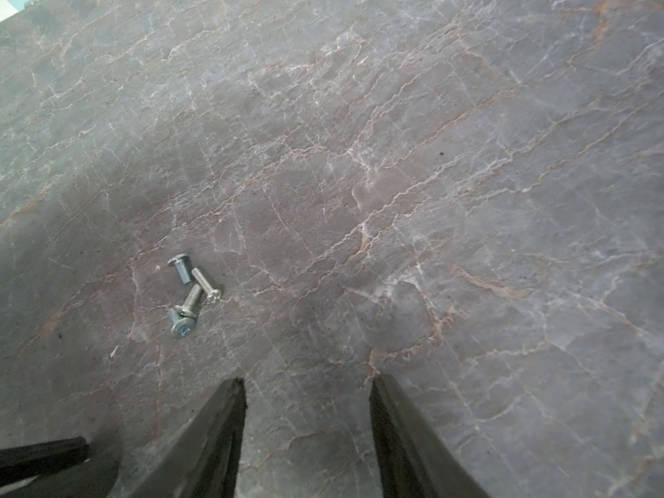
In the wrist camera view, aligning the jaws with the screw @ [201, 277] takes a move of 2.4 inches left and 0.1 inches up.
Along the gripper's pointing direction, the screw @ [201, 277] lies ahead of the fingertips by 2.7 inches.
